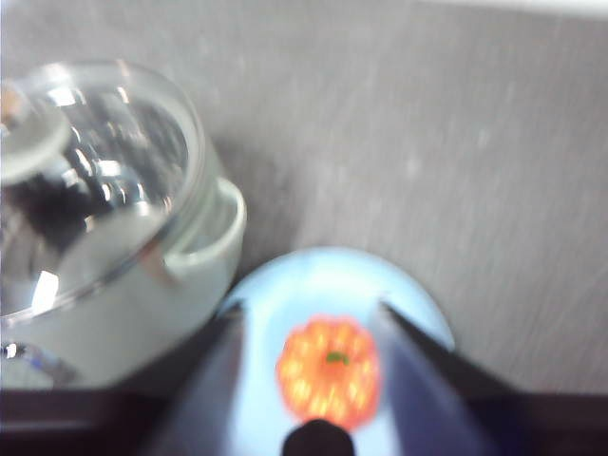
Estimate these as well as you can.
relative depth the spot at pixel <250, 99> wrt the spot at pixel <434, 260> (millimetres):
157
the spot at pixel <503, 360> depth value (millimetres):
340
greater camera distance (the spot at pixel <197, 86>, the spot at pixel <398, 213>):
spot at pixel <197, 86>
the spot at pixel <332, 349> vs the spot at pixel <557, 176> farther:
spot at pixel <557, 176>
